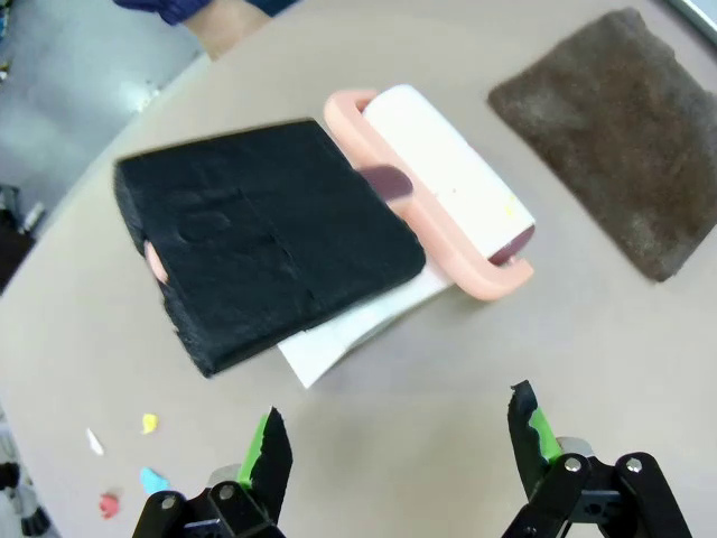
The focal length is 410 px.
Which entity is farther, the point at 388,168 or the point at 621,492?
the point at 388,168

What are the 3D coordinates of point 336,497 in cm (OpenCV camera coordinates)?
(-1.3, 13.7, 22.5)

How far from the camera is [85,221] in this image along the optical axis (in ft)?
0.968

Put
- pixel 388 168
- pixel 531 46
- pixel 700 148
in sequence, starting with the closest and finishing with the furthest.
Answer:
pixel 388 168 < pixel 700 148 < pixel 531 46

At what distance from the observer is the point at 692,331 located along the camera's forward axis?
0.653 feet

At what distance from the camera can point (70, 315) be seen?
283 mm

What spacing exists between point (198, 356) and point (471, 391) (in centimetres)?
16.8

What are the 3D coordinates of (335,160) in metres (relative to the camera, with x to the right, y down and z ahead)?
(-0.009, -0.044, 0.151)

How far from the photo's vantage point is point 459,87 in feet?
0.833

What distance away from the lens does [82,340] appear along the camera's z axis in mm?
277

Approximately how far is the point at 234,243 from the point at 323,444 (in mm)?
161

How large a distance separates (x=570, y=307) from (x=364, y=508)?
0.569 feet

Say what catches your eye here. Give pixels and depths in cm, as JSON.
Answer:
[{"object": "black rectangular block", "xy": [270, 240], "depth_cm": 12.2}]

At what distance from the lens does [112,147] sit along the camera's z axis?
30.3 centimetres

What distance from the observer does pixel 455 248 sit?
6.82 inches

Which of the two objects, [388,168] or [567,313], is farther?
[567,313]

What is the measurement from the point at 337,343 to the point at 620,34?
0.303m

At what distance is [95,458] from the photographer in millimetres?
260
